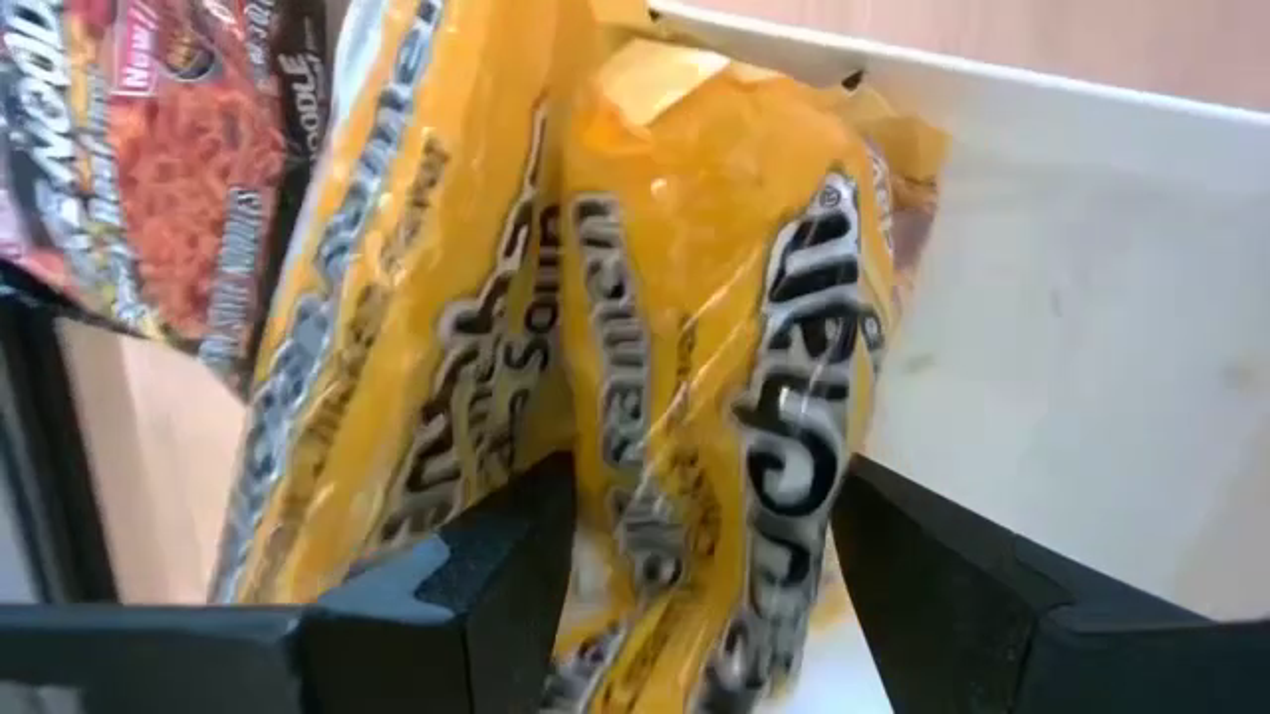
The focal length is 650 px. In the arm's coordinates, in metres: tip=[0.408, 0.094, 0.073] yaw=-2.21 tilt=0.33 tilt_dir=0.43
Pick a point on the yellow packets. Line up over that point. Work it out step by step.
Yellow packets: pixel (655, 377)
Going straight down, the gripper lands at: (700, 475)
Offset right in the picture ≈ -0.001 m
Offset up in the picture ≈ 0.023 m
Picture right, in the arm's axes = (cos(yaw), sin(yaw)) = (cos(-2.21), sin(-2.21)) = (-0.597, -0.803)
Picture up, in the arm's axes = (-sin(yaw), cos(yaw)) = (0.803, -0.597)
Move = offset right × picture right + offset up × picture up = -0.001 × (-0.597, -0.803) + 0.023 × (0.803, -0.597) = (0.019, -0.013) m
Target = tip + move = (0.408, 0.094) + (0.019, -0.013) = (0.427, 0.081) m
Length of the move = √(0.019² + (-0.013)²) = 0.023 m
Lined up before moving (within 0.02 m)? 0.023 ≥ 0.02, so no
